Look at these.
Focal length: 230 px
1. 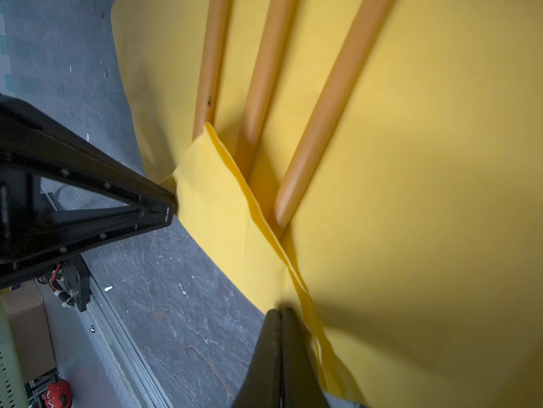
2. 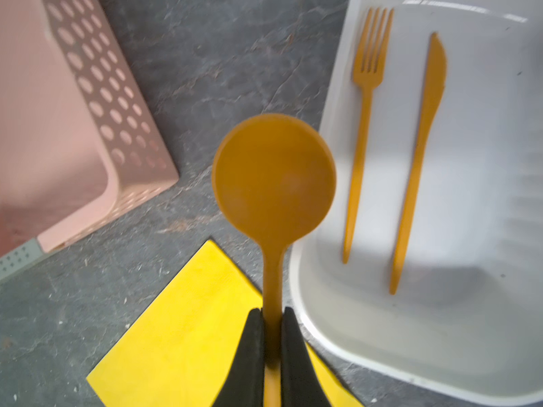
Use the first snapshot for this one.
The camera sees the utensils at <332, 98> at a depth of 6.5 cm.
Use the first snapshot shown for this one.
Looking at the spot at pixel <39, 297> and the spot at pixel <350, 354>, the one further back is the spot at pixel <39, 297>.
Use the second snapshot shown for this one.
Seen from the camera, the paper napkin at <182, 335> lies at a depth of 22.2 cm.
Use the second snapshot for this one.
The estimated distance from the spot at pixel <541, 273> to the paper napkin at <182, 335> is 27.9 cm.
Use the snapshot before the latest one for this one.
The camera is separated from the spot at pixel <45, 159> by 9.1 cm.
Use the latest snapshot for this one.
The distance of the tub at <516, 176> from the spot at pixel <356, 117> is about 12.4 cm.
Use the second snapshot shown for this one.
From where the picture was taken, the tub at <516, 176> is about 16.7 cm away.
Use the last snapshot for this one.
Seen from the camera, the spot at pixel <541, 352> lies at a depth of 13.3 cm.
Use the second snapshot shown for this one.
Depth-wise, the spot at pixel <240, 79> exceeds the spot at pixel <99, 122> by 6.3 cm.
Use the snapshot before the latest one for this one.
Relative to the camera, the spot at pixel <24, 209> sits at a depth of 10.6 cm.
